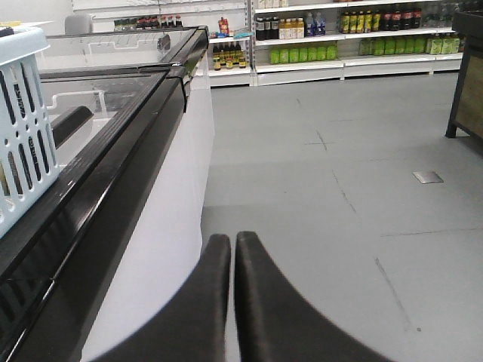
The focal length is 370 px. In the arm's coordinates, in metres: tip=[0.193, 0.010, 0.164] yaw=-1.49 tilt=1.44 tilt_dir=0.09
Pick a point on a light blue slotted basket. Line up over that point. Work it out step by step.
Light blue slotted basket: pixel (23, 128)
Spot straight below the gripper: below the picture
Offset right in the picture ≈ -0.185 m
Offset up in the picture ≈ 0.219 m
Picture right, in the arm's axes = (cos(yaw), sin(yaw)) = (cos(-1.49), sin(-1.49)) = (0.081, -0.997)
Picture up, in the arm's axes = (-sin(yaw), cos(yaw)) = (0.997, 0.081)
Move = offset right × picture right + offset up × picture up = -0.185 × (0.081, -0.997) + 0.219 × (0.997, 0.081) = (0.203, 0.202) m
New position = tip + move = (0.193, 0.010) + (0.203, 0.202) = (0.396, 0.212) m
Length of the move = √(0.203² + 0.202²) = 0.286 m
Lined up to begin with (within 0.02 m)? 0.286 ≥ 0.02, so no
